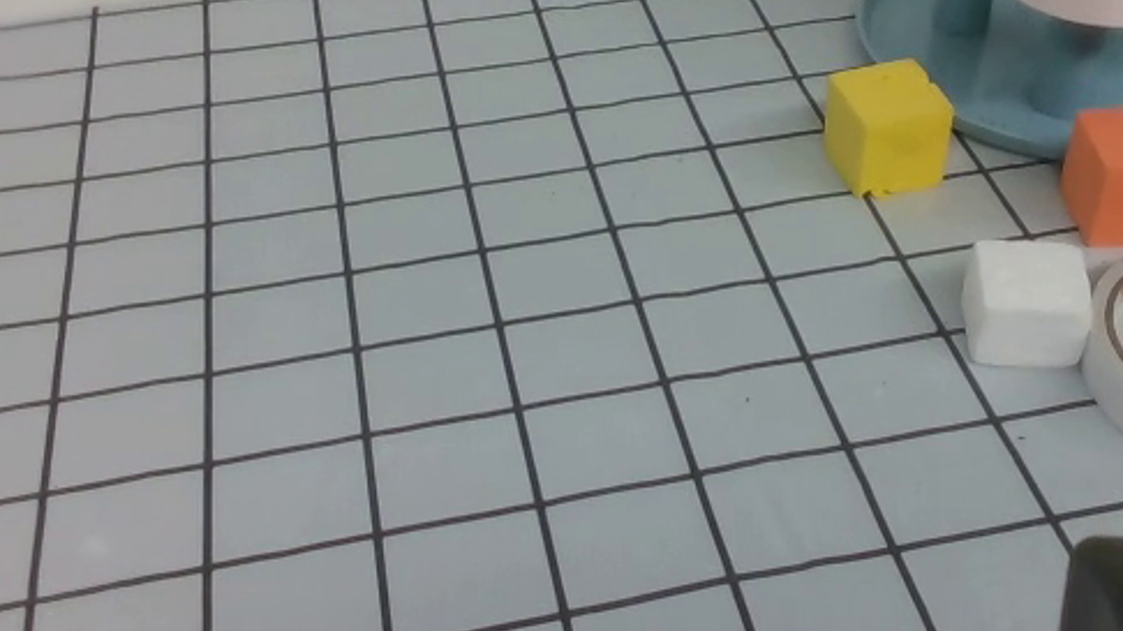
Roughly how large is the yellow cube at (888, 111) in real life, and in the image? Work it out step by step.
Actual size ≈ 4.8 cm
Opposite edges: (888, 63), (888, 192)
Size in the image = 192 - 63 = 129 px
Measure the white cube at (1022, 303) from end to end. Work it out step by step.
Actual size ≈ 3.9 cm
Opposite edges: (962, 303), (1089, 303)
Size in the image = 1089 - 962 = 127 px
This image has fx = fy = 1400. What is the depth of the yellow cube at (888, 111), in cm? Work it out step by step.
Depth = focal length · actual size / size in the image = 1400 · 4.8 / 129 = 52.1 cm
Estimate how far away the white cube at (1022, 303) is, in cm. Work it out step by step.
Depth = focal length · actual size / size in the image = 1400 · 3.9 / 127 = 43.0 cm
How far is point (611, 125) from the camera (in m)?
0.558
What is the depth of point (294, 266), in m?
0.494
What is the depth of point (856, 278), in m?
0.488
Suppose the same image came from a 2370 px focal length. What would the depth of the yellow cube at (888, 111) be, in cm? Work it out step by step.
Depth = focal length · actual size / size in the image = 2370 · 4.8 / 129 = 88.2 cm
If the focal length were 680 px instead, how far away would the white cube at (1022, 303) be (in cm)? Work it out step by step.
Depth = focal length · actual size / size in the image = 680 · 3.9 / 127 = 20.9 cm
